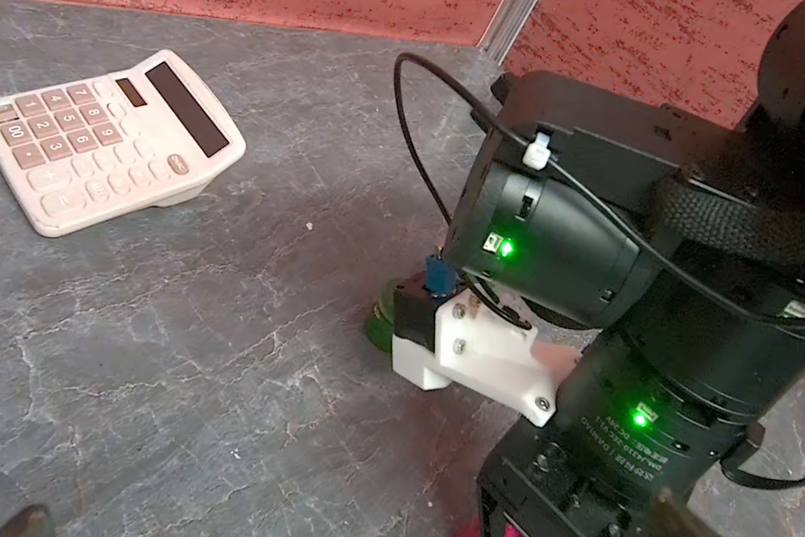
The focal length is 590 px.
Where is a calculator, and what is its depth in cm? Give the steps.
Pixel: (103, 146)
Edge pixels: (4, 174), (225, 111)
Apparent size = √((225 - 4)² + (174 - 111)²) = 230 px
Actual size ≈ 14.7 cm
Distance = focal length · actual size / apparent size = 590 · 14.7 / 230 = 37.7 cm
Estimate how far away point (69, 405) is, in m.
0.290
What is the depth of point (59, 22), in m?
0.505
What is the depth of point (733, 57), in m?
0.668
